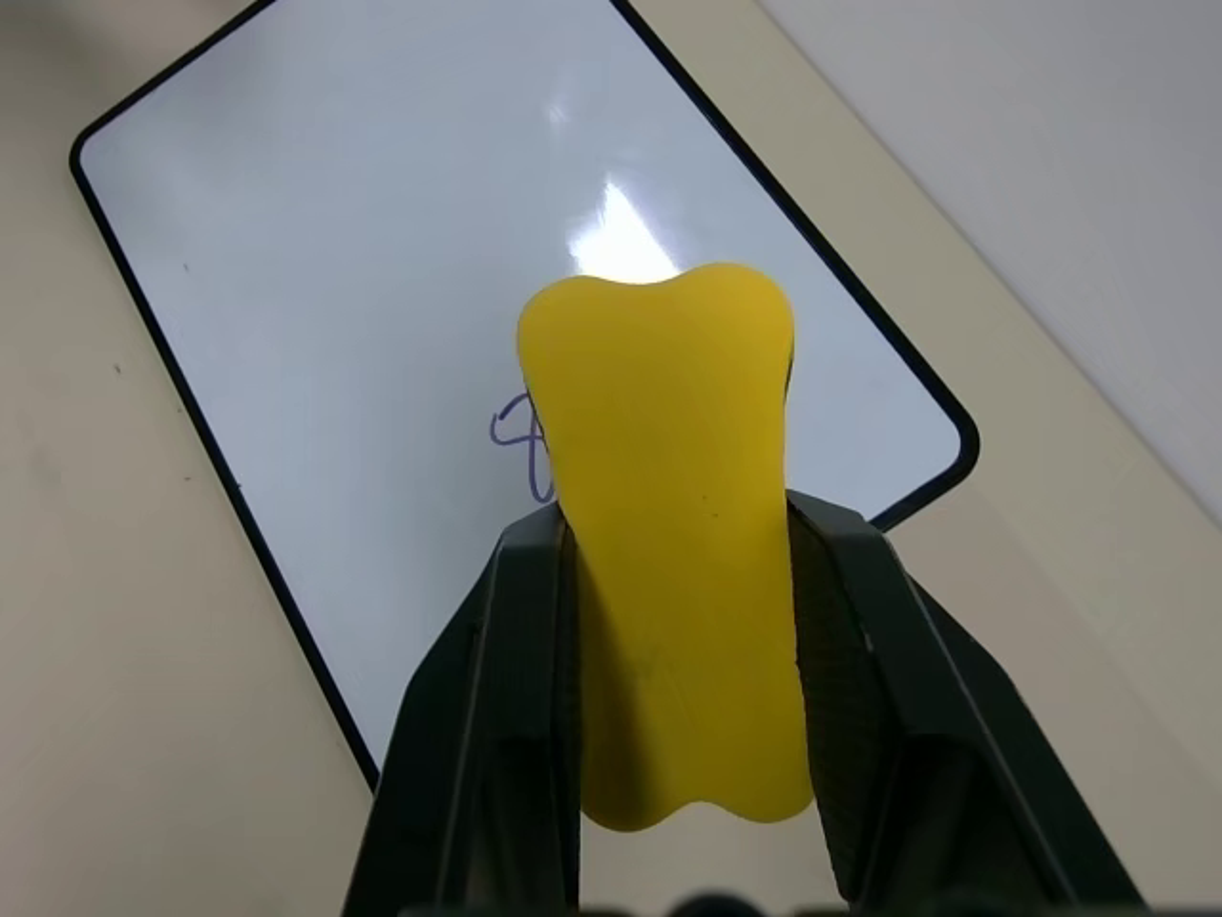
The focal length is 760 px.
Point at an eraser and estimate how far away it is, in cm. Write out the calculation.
Pixel: (669, 564)
Edge pixels: (652, 283), (687, 804)
Apparent span = sqrt((687 - 652)^2 + (804 - 283)^2) = 522 px
Real span: about 6.2 cm
Distance = focal length * real span / apparent span = 760 * 6.2 / 522 = 9.0 cm
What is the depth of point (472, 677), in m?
0.065
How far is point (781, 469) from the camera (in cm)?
9.1
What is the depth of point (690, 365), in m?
0.092
